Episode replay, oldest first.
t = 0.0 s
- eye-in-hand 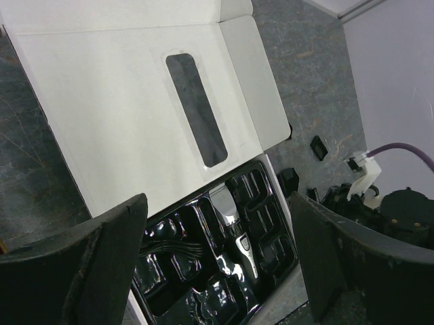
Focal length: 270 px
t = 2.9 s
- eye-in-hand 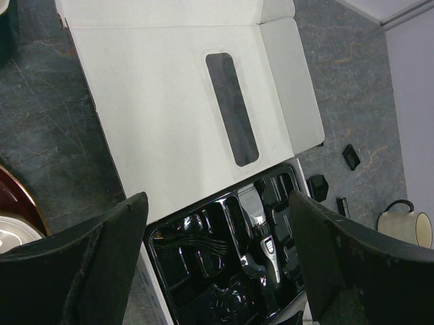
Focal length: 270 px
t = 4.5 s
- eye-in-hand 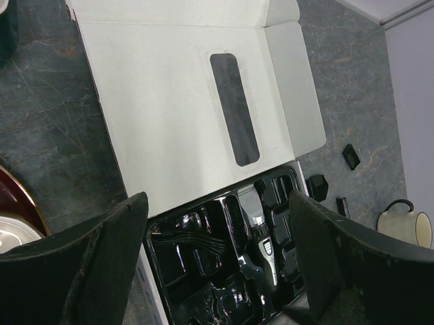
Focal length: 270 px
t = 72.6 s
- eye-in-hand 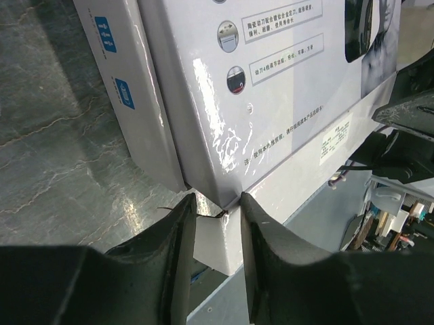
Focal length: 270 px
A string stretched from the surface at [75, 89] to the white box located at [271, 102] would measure 4.5 inches.
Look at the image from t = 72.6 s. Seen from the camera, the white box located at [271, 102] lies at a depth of 5.9 inches.
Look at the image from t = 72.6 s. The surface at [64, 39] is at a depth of 5.6 inches.
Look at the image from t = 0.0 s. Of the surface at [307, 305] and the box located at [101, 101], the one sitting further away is the surface at [307, 305].
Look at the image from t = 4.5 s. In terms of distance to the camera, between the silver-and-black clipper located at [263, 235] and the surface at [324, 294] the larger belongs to the silver-and-black clipper located at [263, 235].
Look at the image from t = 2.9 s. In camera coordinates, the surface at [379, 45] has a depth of 30.1 inches.
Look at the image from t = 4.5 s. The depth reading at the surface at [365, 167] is 25.5 inches.
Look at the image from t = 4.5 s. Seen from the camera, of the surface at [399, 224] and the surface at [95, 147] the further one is the surface at [399, 224].
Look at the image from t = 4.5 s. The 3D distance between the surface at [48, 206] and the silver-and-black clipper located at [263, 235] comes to 10.6 inches.
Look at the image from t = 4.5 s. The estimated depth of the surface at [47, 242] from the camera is 3.2 inches.
